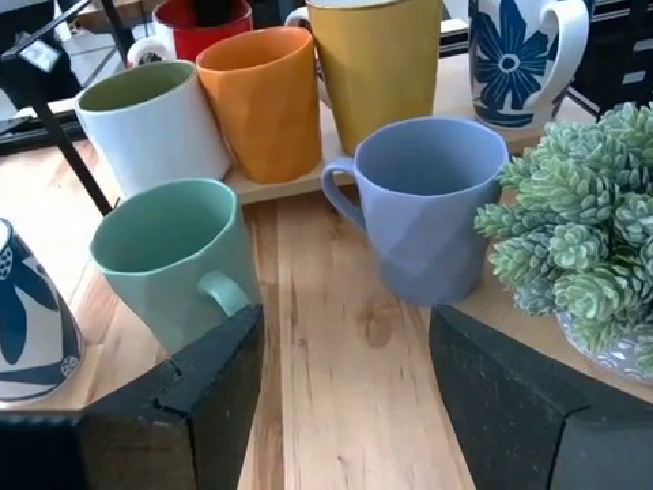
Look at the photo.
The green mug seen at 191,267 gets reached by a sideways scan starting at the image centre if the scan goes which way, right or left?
left

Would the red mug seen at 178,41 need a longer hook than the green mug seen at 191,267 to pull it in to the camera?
yes

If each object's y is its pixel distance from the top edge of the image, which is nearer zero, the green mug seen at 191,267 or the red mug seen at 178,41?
the red mug

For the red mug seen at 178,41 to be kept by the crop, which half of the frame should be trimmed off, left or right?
right

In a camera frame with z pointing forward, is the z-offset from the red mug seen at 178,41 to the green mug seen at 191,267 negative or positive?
negative

